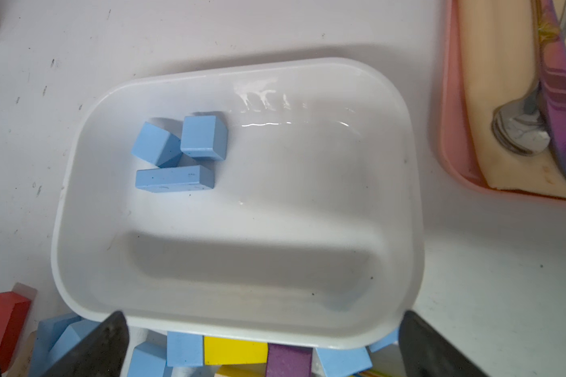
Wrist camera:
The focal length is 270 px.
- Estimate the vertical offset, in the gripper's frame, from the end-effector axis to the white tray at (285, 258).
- Down by 6.9 centimetres.
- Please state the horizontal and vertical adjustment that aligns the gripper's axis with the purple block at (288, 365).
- Right by 1.6 centimetres / down by 9.8 centimetres.
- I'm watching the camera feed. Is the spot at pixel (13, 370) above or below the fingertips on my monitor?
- Below.
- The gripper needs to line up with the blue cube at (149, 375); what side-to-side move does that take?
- Left by 8.9 centimetres.
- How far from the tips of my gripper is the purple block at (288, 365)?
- 10.8 centimetres.
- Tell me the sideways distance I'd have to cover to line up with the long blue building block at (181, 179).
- Left by 6.9 centimetres.
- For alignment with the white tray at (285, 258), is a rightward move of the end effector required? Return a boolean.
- True
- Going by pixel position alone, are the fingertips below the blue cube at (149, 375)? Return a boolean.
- False.
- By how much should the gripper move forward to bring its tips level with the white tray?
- 10.5 centimetres.
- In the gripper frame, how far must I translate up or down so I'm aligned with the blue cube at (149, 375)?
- Down by 13.7 centimetres.
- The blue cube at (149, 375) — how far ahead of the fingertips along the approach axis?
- 5.8 centimetres.
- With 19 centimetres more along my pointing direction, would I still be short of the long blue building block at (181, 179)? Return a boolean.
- False
